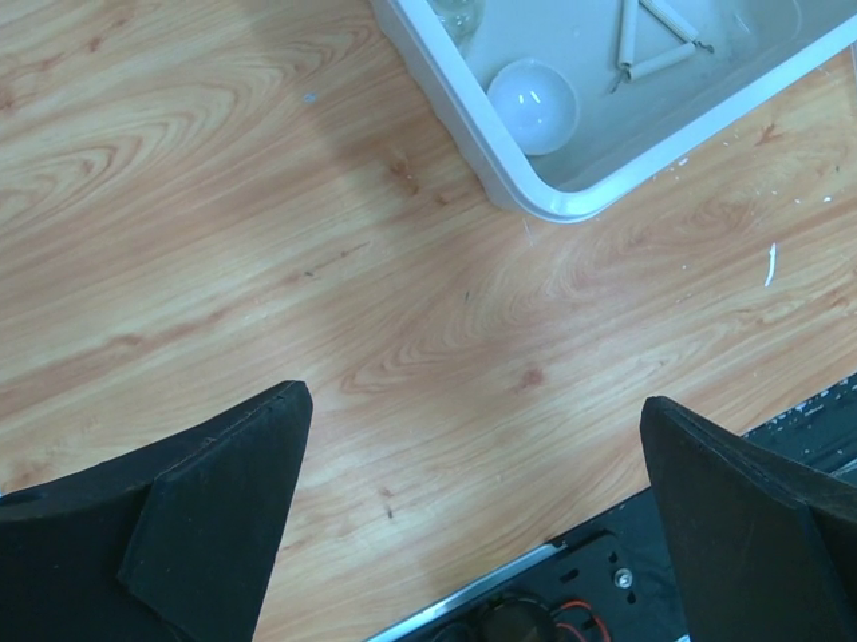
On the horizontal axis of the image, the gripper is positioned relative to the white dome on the left.
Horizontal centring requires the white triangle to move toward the left.
